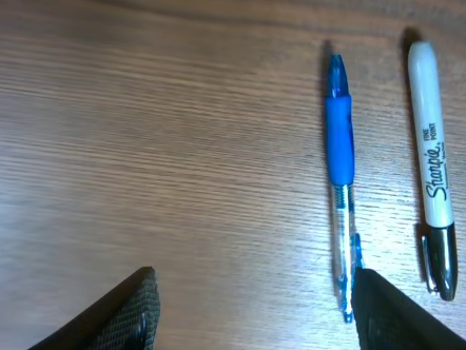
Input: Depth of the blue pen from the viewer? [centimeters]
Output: Close to 14.2 cm.
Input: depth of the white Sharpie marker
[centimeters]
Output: Somewhere near 16.8 cm.
